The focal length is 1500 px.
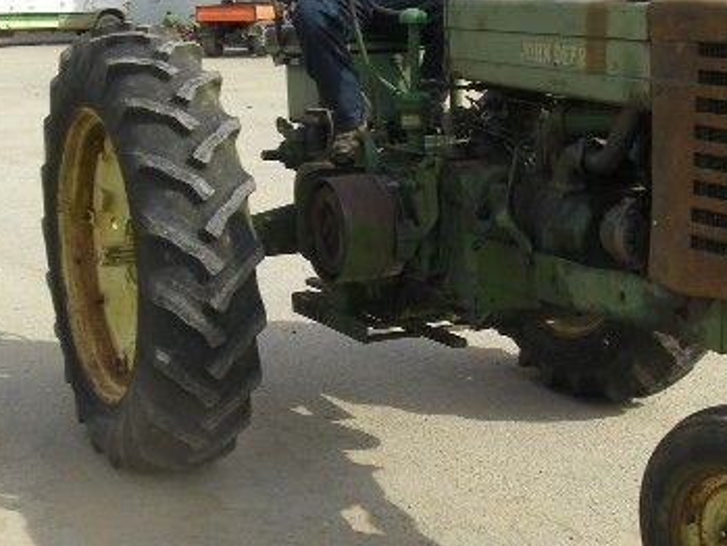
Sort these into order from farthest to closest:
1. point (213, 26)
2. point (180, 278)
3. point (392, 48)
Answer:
point (213, 26)
point (392, 48)
point (180, 278)

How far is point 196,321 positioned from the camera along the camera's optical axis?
4504mm

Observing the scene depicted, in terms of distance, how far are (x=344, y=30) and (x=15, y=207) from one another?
581 cm

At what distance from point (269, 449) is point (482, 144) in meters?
1.35

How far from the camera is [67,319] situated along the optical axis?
552 cm

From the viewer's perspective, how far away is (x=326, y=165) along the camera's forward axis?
5.24 metres

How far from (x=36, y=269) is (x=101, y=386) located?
321 cm

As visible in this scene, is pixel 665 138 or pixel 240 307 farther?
pixel 240 307

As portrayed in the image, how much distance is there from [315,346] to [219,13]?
2284cm

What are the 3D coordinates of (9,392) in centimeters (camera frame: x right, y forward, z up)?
(-143, 604, -48)

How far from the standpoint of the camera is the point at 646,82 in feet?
12.0

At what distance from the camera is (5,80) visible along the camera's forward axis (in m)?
23.2

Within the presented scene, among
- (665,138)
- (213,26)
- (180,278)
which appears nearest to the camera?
(665,138)

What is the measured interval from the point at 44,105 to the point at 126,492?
14.6 m

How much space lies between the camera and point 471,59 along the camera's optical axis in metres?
4.63

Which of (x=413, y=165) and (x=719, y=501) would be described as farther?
(x=413, y=165)

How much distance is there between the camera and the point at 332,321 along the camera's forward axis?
17.6 ft

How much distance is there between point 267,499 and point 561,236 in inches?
52.9

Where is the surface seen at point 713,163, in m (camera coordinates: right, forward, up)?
(0.79, 3.39, 0.25)

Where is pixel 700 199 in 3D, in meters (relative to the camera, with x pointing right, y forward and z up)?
(0.77, 3.42, 0.17)

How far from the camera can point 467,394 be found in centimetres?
593

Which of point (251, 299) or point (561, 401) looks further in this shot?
point (561, 401)

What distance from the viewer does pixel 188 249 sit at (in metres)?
4.52
